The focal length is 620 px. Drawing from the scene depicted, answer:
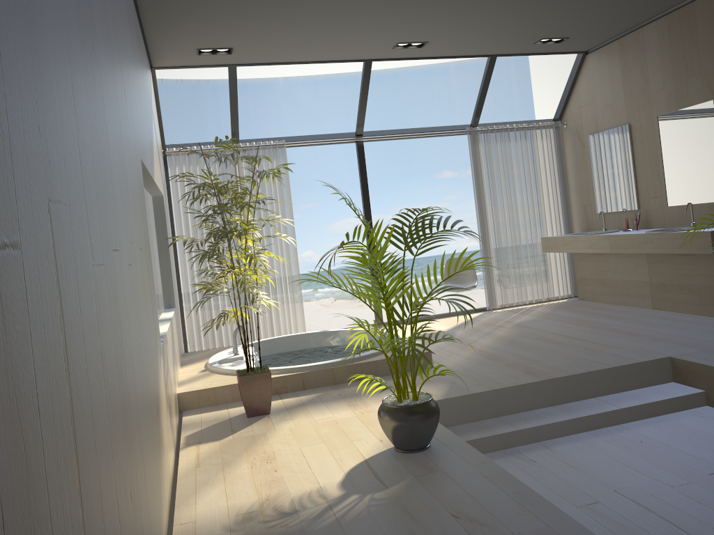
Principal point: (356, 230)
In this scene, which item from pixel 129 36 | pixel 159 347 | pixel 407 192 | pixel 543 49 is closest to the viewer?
pixel 159 347

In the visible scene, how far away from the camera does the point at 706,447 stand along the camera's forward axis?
128 inches

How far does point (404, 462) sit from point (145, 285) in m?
1.39

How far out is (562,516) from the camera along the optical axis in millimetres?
2143

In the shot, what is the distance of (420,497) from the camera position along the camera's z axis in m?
2.42

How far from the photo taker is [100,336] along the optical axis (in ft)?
4.48

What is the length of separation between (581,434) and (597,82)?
4303mm

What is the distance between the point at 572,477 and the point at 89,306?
2631 mm

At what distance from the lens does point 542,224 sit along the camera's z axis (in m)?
7.20

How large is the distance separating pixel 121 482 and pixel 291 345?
14.5 ft

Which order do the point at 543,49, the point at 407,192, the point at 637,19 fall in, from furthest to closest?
the point at 407,192
the point at 543,49
the point at 637,19

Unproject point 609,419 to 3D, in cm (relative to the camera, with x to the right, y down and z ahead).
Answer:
(151, 113, 370)

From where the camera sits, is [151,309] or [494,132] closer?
[151,309]

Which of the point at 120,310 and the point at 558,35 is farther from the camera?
the point at 558,35

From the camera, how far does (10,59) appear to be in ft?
2.87

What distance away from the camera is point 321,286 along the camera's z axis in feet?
55.8

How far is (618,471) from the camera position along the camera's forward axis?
307cm

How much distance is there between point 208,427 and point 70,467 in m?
2.87

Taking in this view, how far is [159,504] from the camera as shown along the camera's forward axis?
2222mm

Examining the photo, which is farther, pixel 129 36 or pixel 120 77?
pixel 129 36

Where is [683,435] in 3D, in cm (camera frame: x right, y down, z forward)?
(182, 114, 344)

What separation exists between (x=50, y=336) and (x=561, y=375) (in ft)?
11.9

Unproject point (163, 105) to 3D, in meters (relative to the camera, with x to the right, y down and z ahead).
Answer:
(-4.96, -3.20, 15.81)
